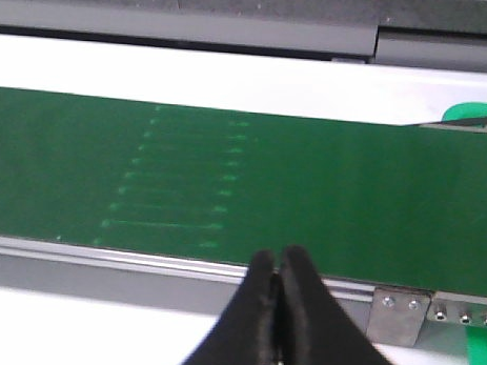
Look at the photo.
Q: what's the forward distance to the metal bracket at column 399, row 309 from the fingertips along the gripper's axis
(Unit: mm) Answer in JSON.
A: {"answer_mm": 173}
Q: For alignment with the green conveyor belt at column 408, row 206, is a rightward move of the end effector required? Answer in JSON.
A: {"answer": true}
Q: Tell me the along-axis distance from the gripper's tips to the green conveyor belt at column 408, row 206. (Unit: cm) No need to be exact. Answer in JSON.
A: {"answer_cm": 23}
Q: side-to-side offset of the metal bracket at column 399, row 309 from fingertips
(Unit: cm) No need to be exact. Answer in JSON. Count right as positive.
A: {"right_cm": 7}
